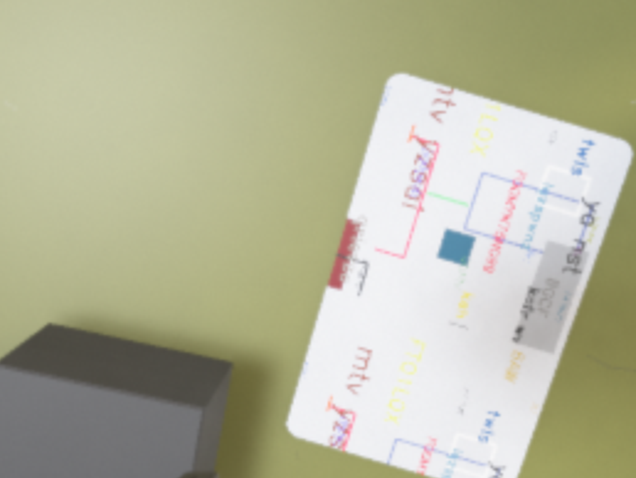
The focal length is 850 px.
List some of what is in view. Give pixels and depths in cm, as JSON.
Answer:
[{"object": "block", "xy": [94, 429], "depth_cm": 17.6}, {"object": "card", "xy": [454, 284], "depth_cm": 18.5}]

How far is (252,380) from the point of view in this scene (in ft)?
0.648

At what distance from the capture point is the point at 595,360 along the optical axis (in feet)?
0.610

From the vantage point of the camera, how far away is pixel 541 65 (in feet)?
0.567

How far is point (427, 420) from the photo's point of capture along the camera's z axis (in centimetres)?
19.3

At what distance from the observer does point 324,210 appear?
0.186 metres
